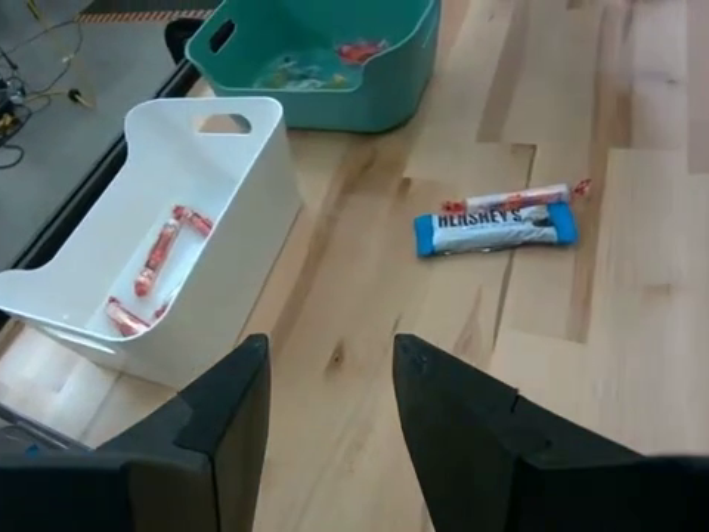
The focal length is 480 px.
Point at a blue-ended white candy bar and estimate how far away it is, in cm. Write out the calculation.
Pixel: (489, 229)
Opposite edges: (416, 236), (573, 222)
Span in the image = sqrt((573 - 416)**2 + (236 - 222)**2) = 158 px
True span ~ 9.3 cm
Distance from the camera = focal length * true span / span in the image = 480 * 9.3 / 158 = 28.3 cm
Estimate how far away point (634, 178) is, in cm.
30.2
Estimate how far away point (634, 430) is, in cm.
22.1
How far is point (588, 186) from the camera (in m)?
0.308
